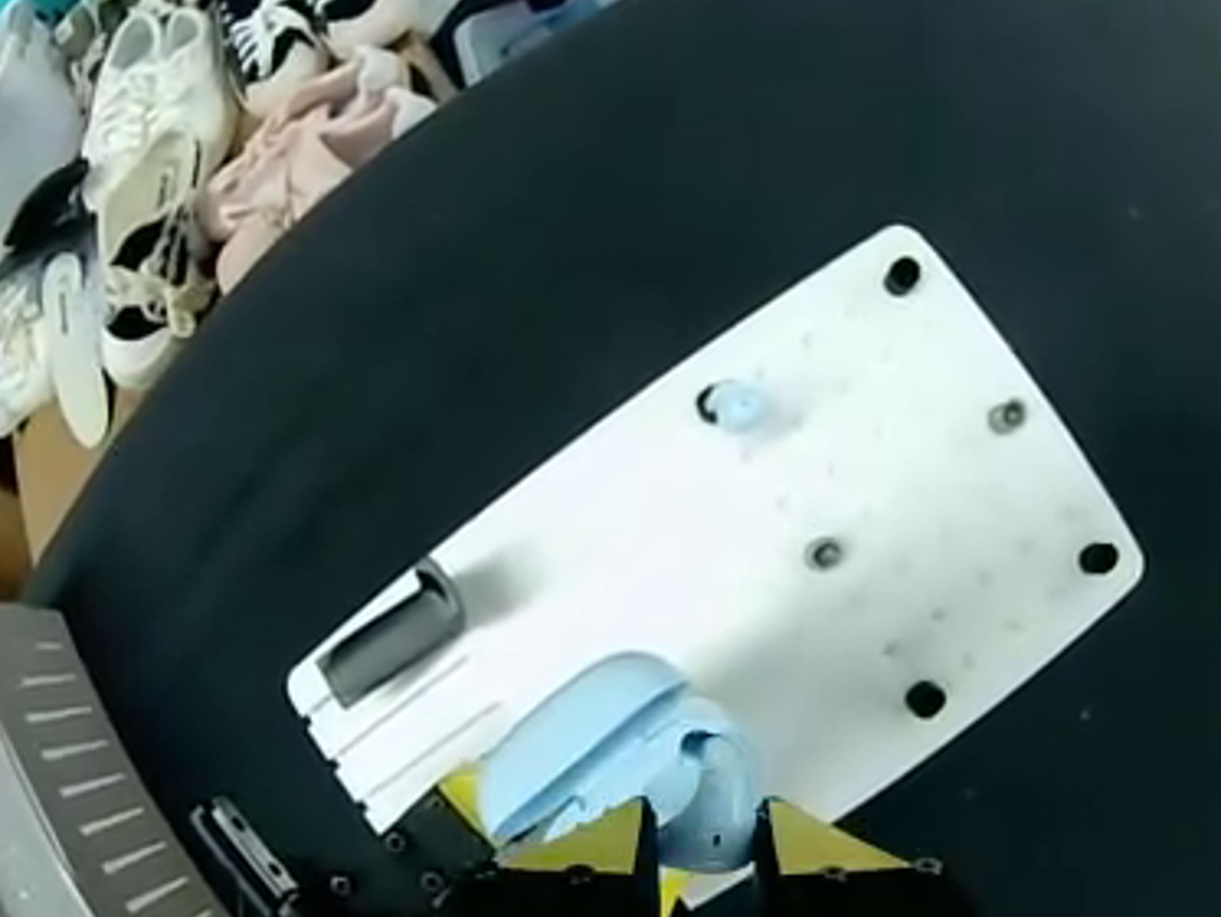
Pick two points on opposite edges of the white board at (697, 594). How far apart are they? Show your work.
Actual size ~ 15.8 cm
Edges: (583, 437), (852, 808)
Apparent size = sqrt((852 - 583)**2 + (808 - 437)**2) = 458 px
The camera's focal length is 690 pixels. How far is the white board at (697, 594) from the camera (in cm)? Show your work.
Depth = focal length * actual size / apparent size = 690 * 15.8 / 458 = 23.8 cm
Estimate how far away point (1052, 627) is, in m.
0.221
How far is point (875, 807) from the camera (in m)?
0.232
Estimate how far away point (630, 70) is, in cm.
24.2
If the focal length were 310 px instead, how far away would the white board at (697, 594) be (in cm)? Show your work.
Depth = focal length * actual size / apparent size = 310 * 15.8 / 458 = 10.7 cm
